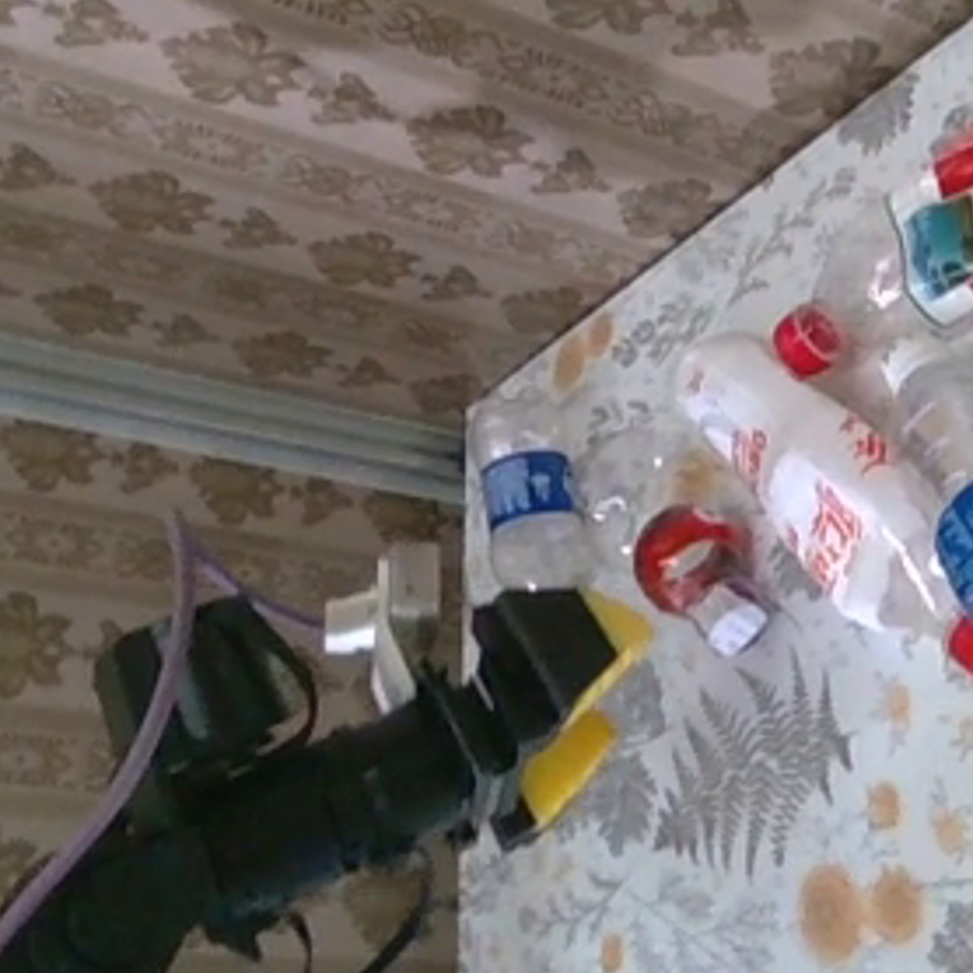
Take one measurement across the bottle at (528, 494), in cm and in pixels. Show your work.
Actual span ≈ 5.4 cm
Edge pixels: (485, 502), (571, 487)
Span in pixels = sqrt((571 - 485)^2 + (502 - 487)^2) = 87 px
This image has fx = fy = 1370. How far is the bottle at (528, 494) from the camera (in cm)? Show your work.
Distance = focal length * actual span / span in pixels = 1370 * 5.4 / 87 = 85.0 cm
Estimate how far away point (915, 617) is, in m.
0.560
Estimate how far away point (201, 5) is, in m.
0.653
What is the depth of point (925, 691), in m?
0.578
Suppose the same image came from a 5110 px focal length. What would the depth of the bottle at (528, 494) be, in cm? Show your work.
Distance = focal length * actual span / span in pixels = 5110 * 5.4 / 87 = 317.2 cm
